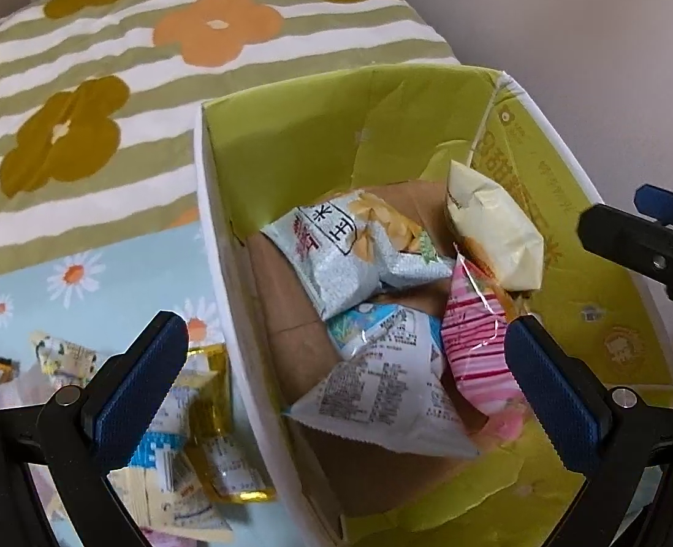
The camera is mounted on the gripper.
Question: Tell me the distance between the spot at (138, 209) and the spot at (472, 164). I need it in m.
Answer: 0.457 meters.

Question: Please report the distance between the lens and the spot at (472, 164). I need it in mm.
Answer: 318 millimeters.

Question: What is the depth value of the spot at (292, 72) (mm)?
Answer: 641 millimeters.

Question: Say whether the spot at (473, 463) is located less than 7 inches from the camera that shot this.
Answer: No.

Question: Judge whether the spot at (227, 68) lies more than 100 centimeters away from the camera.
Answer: No.

